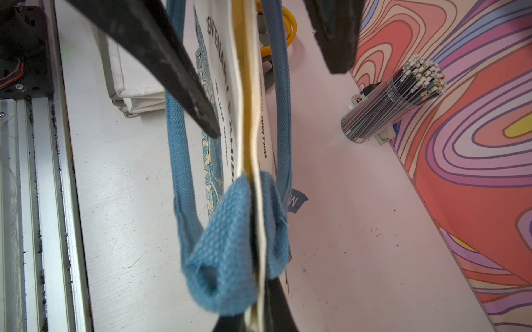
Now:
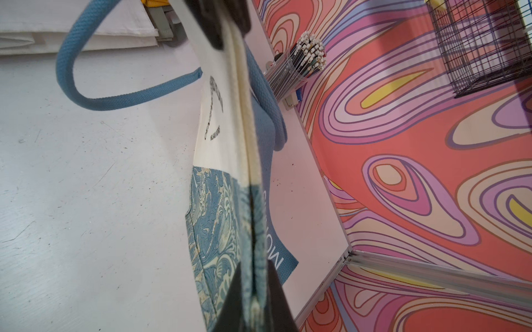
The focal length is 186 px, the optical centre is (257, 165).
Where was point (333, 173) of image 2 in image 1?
[456, 225]
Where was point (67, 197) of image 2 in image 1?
[173, 230]
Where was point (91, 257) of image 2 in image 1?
[186, 297]
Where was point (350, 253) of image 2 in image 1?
out of view
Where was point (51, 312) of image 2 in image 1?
out of view
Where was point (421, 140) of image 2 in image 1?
out of view
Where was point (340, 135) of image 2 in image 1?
[465, 174]
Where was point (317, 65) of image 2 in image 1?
[435, 90]
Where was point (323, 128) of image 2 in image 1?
[434, 164]
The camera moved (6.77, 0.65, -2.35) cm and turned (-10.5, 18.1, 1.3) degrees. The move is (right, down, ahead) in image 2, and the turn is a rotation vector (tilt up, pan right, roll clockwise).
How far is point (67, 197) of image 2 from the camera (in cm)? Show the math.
In image 1: (173, 230)
Lens distortion: small
Without the rotation = (173, 230) rotated by (10.5, -18.1, -1.3) degrees = (96, 206)
Disparity in x = 96 − 67 = 29 px
Pixels from centre = 96 − 257 = -161 px
Depth = (focal length × move right − pixels from centre × move ahead) / disparity = (186 × 6.77 − (-161) × (-2.35)) / 29 = (1259.22 − 378.35) / 29 = 880.87 / 29 = 30.4 cm
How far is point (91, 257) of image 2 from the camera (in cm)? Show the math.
In image 1: (186, 297)
Lens distortion: small, but non-square pixels can throw off triangulation
Depth ≈ 29.8 cm
